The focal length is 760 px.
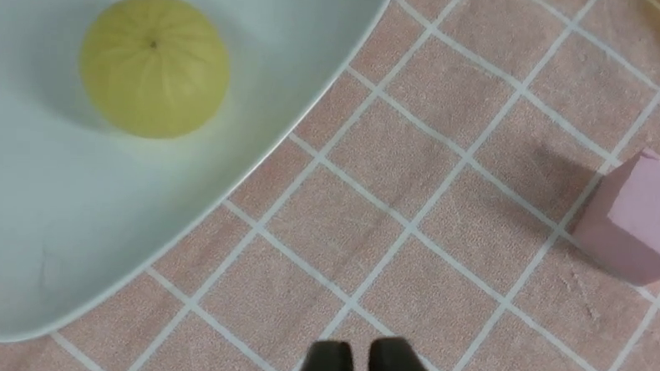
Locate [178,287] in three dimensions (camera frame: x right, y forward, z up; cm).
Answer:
(-5.9, 29.6, -4.0)

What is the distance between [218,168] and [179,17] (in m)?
0.060

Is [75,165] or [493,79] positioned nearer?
[75,165]

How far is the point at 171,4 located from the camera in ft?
0.963

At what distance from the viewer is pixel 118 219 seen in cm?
29.9

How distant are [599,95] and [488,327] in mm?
116

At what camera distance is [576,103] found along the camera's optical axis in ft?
1.090

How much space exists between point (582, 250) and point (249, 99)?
151 mm

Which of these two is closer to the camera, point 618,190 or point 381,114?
point 618,190

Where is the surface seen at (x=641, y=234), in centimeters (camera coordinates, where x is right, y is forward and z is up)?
(11.4, 28.0, -1.8)

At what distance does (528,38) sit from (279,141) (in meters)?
0.126

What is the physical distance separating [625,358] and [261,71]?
187 millimetres

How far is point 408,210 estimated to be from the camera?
1.021 feet

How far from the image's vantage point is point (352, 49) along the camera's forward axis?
30.7 cm

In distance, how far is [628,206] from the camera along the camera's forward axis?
28.2 centimetres

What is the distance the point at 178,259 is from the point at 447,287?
10.8cm

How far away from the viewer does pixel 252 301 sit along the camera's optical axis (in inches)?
11.66

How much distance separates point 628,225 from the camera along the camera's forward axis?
280mm

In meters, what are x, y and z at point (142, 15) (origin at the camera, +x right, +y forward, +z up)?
(-0.070, 0.286, 0.064)

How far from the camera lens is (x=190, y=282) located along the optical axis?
297 millimetres

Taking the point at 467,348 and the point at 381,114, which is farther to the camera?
the point at 381,114
